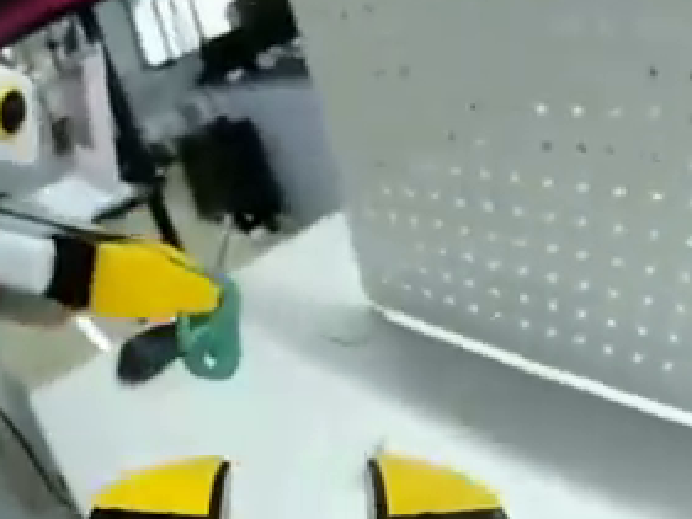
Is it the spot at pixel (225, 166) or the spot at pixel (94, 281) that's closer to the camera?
The spot at pixel (94, 281)
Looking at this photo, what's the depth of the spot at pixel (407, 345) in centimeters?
50.1 centimetres
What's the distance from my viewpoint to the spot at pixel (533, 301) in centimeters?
39.7 centimetres
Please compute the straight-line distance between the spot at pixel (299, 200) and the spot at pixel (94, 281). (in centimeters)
254.9 centimetres
